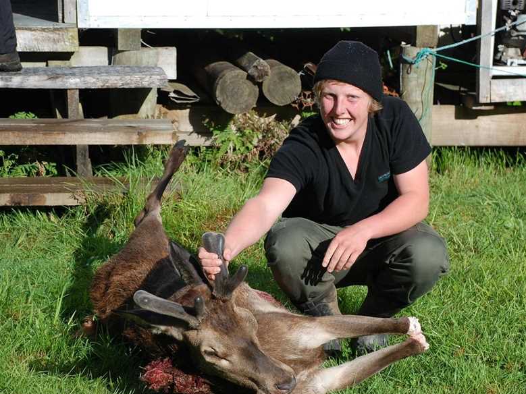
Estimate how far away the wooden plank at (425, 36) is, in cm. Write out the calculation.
Edge pixels: (415, 36), (439, 36)
Actual size ≈ 20.8 cm
Size in the image = 439 − 415 = 24 px
Focal length ≈ 800 px
Distance from the camera = focal length × actual size ÷ size in the image = 800 × 20.8 ÷ 24 = 693.3 cm
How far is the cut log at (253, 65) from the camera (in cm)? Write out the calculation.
Edge pixels: (242, 54), (267, 77)
Actual size ≈ 29.1 cm
Size in the image = √((267 − 242)² + (77 − 54)²) = 34 px
Distance from the camera = focal length × actual size ÷ size in the image = 800 × 29.1 ÷ 34 = 684.7 cm
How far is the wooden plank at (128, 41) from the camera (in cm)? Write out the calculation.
Edge pixels: (116, 39), (141, 39)
Actual size ≈ 21.3 cm
Size in the image = 141 − 116 = 25 px
Distance from the camera = focal length × actual size ÷ size in the image = 800 × 21.3 ÷ 25 = 681.6 cm
